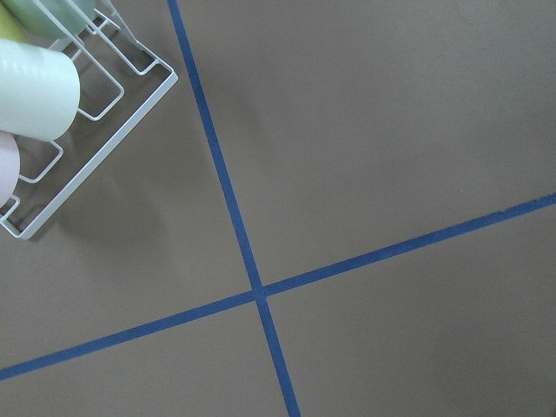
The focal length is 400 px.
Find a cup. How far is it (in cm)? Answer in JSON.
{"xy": [39, 78], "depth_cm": 24.9}
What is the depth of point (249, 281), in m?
0.364
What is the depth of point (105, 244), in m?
0.358
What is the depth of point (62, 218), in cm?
35.7
